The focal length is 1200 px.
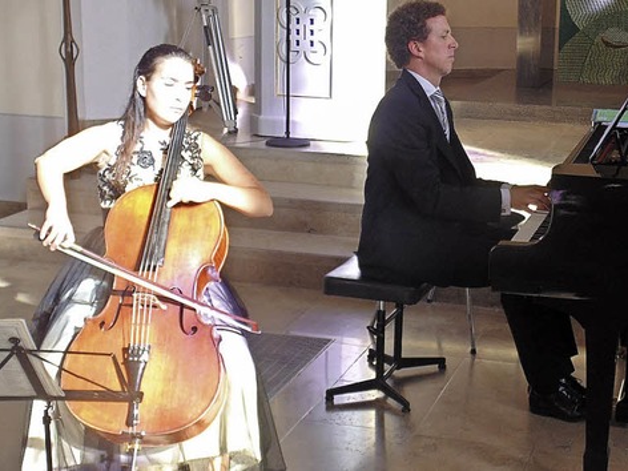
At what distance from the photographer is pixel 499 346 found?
15.2 ft

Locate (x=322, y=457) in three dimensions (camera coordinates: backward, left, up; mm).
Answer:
(-3660, -26, -676)

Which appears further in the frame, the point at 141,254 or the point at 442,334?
the point at 442,334

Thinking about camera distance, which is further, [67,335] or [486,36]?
[486,36]

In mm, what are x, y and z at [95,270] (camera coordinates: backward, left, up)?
(-3345, 608, -98)

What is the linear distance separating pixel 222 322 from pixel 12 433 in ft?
3.56

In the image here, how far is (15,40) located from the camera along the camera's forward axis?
21.6ft

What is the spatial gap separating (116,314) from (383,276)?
113 cm

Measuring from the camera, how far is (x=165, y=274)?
296 cm

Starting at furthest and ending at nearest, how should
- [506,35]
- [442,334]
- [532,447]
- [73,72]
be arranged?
[506,35]
[73,72]
[442,334]
[532,447]

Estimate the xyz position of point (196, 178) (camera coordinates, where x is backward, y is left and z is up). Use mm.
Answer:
(-3134, 307, 147)

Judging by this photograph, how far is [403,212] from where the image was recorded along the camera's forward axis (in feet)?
12.6

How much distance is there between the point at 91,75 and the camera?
656 centimetres

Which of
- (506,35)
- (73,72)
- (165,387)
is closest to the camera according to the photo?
(165,387)

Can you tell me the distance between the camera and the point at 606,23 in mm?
7632

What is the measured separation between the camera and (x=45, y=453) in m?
3.15

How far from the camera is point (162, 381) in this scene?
2902 mm

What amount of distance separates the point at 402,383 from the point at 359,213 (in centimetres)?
147

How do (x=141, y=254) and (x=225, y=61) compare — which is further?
(x=225, y=61)

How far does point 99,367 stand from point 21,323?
1.21 ft

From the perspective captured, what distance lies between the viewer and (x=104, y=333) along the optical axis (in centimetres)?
293

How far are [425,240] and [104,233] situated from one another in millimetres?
1158

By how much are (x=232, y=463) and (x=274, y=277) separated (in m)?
2.23
